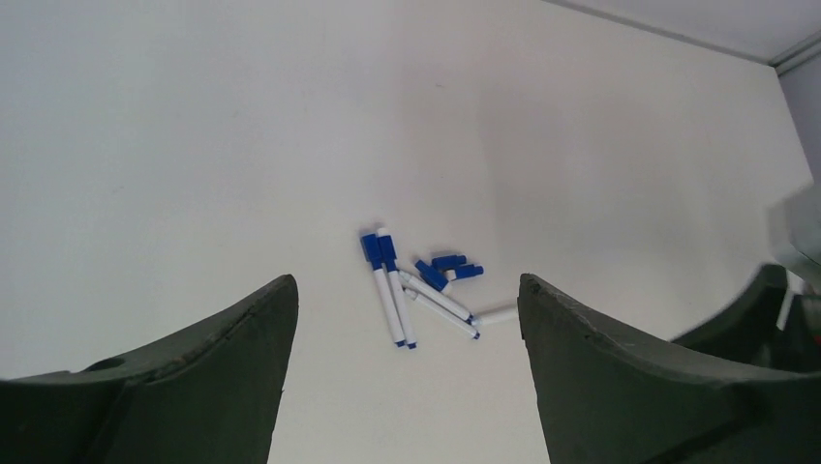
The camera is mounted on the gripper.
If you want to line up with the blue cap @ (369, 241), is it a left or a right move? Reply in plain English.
The blue cap @ (369, 241)? left.
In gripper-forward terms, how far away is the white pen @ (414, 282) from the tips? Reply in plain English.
Something like 130 mm.
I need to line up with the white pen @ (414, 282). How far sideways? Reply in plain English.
Should be 4 mm to the right.
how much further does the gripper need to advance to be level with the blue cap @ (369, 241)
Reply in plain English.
155 mm along the approach axis.
